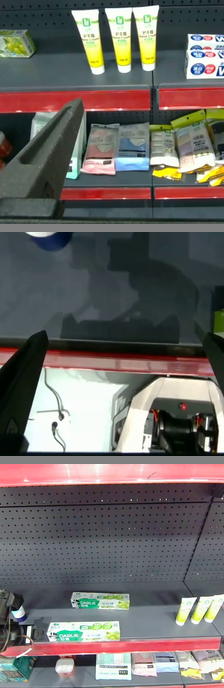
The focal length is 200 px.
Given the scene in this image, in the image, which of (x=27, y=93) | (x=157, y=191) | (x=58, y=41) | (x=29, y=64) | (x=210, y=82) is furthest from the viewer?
(x=157, y=191)

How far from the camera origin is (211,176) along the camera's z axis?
2.021ft

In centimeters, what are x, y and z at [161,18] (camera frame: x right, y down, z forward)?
(13.9, -26.3, 56.5)

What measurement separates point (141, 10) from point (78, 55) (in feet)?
0.67

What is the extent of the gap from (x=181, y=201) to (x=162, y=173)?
0.17m

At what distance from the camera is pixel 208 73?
362 millimetres

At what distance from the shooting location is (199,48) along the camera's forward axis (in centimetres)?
40.3

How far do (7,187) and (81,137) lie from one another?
2.297ft

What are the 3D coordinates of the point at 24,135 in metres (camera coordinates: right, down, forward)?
(-0.352, 0.096, 0.913)

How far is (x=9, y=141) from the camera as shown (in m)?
0.89

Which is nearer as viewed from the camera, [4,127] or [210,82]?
[210,82]

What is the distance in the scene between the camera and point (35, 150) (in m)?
0.09

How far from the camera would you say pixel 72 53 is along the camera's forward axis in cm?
51.6

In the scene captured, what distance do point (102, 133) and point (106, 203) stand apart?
391 millimetres

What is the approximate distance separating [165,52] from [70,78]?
22.1 centimetres

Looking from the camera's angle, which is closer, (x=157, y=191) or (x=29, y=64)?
(x=29, y=64)

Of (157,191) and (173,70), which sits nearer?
(173,70)

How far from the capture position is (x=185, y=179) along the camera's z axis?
65.7 centimetres

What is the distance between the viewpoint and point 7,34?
49.4cm

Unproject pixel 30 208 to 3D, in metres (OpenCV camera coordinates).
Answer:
(-0.023, 0.028, 0.065)

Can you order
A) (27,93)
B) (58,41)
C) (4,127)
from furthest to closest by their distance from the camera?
(4,127) > (58,41) > (27,93)

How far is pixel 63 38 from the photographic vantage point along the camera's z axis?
584 mm

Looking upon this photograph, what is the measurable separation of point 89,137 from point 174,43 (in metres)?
0.47
